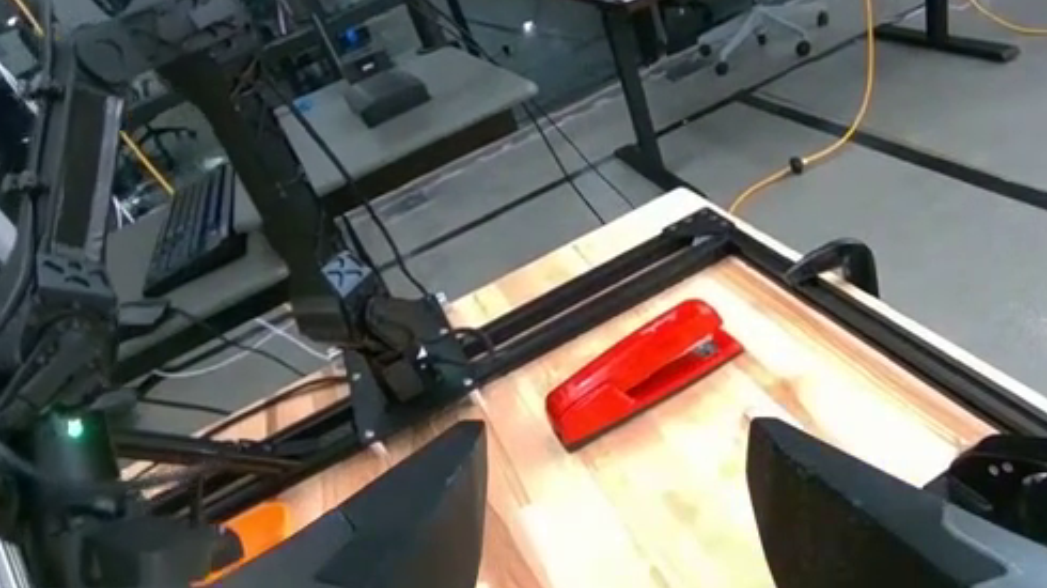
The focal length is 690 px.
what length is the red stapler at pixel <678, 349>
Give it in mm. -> Measured along its longest side, the red stapler at pixel <678, 349> is about 167mm.
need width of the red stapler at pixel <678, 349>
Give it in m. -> The width of the red stapler at pixel <678, 349> is 0.058m.
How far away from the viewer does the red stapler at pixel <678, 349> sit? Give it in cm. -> Relative to the camera, the red stapler at pixel <678, 349> sits at a depth of 58.7cm.
